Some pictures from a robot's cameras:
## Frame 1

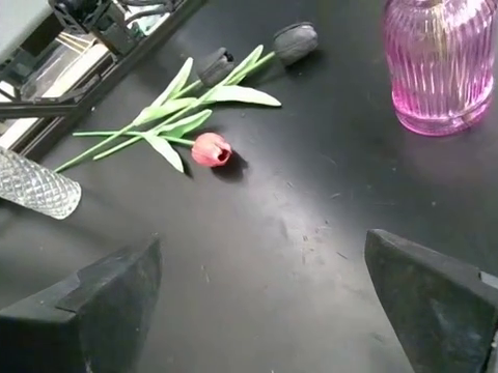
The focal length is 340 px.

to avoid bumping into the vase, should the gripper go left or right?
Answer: left
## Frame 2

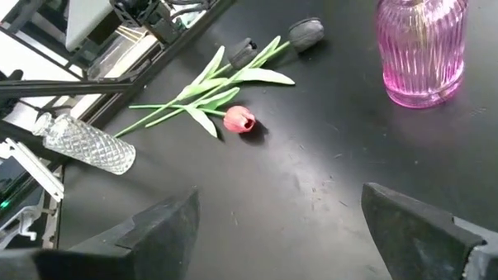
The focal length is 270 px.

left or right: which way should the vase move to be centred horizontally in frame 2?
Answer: left
